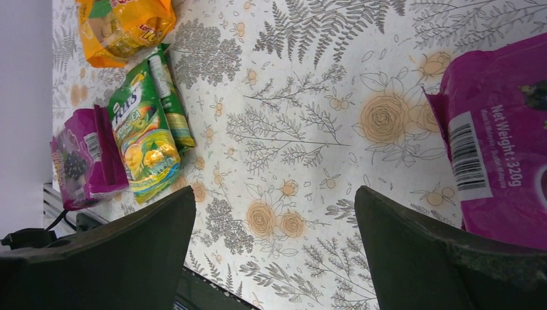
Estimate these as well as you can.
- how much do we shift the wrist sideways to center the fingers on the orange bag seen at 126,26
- 19.3 cm left
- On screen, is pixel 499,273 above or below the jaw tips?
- below
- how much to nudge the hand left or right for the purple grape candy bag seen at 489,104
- 11.2 cm right
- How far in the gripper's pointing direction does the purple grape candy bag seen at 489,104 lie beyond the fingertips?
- roughly 3.2 cm
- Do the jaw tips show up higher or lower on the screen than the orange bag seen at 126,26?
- lower
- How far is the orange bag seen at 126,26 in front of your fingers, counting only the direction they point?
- roughly 27.7 cm
